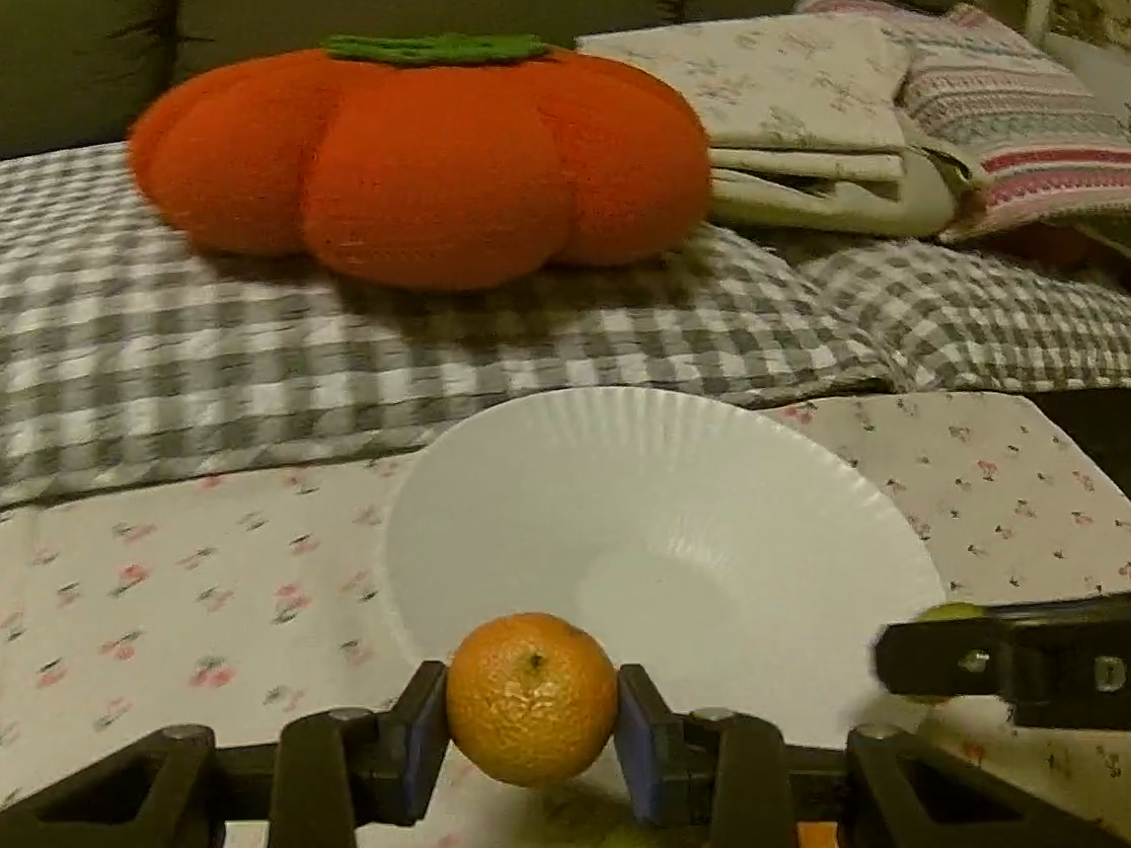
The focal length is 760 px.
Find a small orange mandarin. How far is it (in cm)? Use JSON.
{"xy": [531, 699], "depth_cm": 13.4}
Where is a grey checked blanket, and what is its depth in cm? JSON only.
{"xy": [139, 350], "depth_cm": 31.8}
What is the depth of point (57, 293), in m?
0.324
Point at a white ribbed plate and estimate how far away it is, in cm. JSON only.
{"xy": [646, 491], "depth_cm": 32.6}
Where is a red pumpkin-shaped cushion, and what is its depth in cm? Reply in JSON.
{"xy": [423, 157], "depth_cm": 31.3}
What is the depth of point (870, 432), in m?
0.393
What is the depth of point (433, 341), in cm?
36.3
